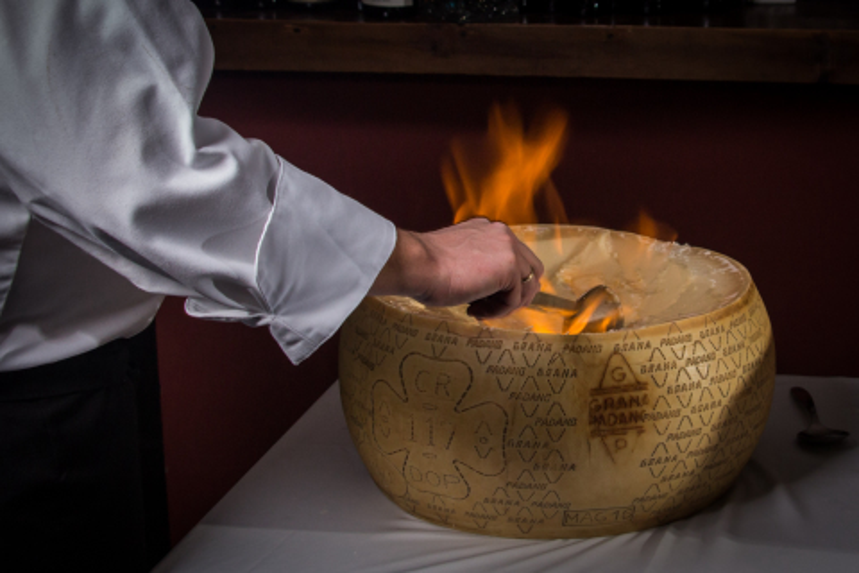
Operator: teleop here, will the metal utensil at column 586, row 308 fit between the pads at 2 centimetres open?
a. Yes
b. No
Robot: b.
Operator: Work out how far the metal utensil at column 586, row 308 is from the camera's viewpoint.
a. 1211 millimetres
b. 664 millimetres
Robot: a.
